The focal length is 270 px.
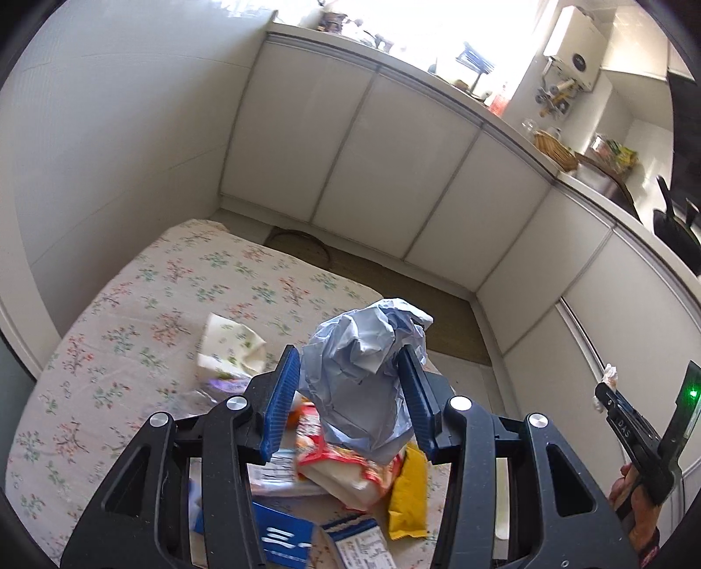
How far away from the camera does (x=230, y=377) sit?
0.272 m

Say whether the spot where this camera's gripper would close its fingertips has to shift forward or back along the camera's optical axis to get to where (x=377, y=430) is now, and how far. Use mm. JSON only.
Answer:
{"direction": "back", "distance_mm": 21}

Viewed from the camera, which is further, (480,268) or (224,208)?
(480,268)

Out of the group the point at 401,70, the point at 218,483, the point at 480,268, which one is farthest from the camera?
the point at 480,268

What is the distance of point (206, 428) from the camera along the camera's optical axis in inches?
2.25

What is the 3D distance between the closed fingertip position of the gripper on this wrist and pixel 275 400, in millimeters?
60

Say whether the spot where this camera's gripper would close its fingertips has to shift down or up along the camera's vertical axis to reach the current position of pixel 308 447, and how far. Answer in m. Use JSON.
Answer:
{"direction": "down", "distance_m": 0.120}

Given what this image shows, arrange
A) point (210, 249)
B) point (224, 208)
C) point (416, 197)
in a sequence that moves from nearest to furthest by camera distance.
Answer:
point (210, 249), point (416, 197), point (224, 208)

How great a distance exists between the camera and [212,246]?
440 millimetres

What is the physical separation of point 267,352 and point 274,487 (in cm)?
18.4

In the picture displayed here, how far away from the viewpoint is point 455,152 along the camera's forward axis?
31.74 inches

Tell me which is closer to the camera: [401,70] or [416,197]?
[401,70]

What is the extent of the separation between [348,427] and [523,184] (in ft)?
3.598

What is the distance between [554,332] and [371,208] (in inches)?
30.61

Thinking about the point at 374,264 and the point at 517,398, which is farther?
the point at 374,264

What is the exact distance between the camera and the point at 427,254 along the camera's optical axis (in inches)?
42.23

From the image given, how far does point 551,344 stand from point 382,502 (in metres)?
0.742

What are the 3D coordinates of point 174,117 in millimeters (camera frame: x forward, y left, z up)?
(441, 415, 400)

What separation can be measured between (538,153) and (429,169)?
0.453 m

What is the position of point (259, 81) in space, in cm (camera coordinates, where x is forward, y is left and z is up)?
(67.5, 30.7, 68.8)

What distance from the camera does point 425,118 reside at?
74.3 cm

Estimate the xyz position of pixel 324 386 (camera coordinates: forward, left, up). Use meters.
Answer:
(0.104, 0.010, -0.040)

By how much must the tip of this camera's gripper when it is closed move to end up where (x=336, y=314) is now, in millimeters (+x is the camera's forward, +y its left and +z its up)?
(317, 23, -12)

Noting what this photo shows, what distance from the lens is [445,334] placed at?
98.6cm

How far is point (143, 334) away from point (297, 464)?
25.2 cm

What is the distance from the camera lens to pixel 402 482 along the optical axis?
0.241 metres

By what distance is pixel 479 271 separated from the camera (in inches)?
43.48
